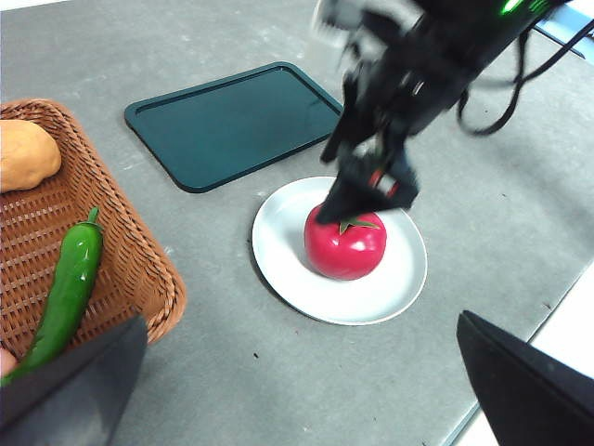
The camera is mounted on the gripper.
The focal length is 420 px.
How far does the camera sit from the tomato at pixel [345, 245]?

~38.6 cm.

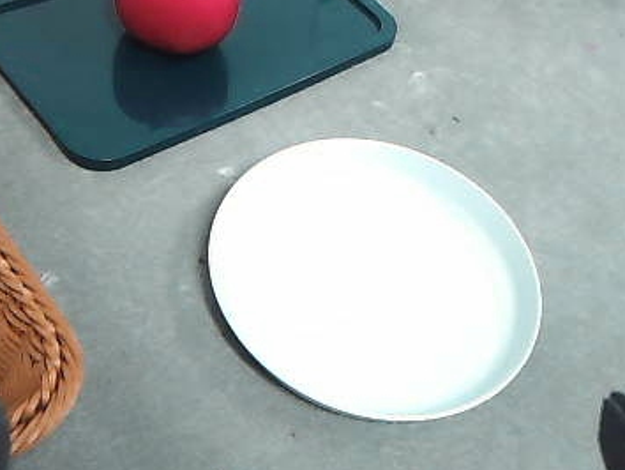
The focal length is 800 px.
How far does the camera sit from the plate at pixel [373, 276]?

~45.5 cm.

